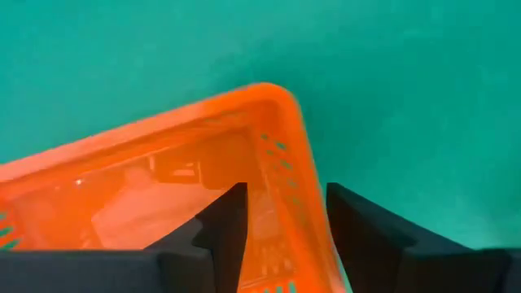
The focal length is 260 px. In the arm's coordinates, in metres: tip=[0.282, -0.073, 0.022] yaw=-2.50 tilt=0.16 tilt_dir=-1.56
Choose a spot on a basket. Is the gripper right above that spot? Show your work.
Basket: pixel (103, 192)
Spot straight below the gripper: (278, 176)
Error right in the picture ≈ -0.086 m
Error up in the picture ≈ -0.006 m
Picture right, in the arm's axes = (cos(yaw), sin(yaw)) = (cos(-2.50), sin(-2.50)) = (-0.801, -0.598)
Picture up, in the arm's axes = (-sin(yaw), cos(yaw)) = (0.598, -0.801)
Move = error right × picture right + error up × picture up = -0.086 × (-0.801, -0.598) + (-0.006) × (0.598, -0.801) = (0.065, 0.056) m
New position = tip + move = (0.282, -0.073) + (0.065, 0.056) = (0.347, -0.017) m
Distance to move = √(0.065² + 0.056²) = 0.086 m
Lined up (within 0.02 m)? 0.086 ≥ 0.02, so no
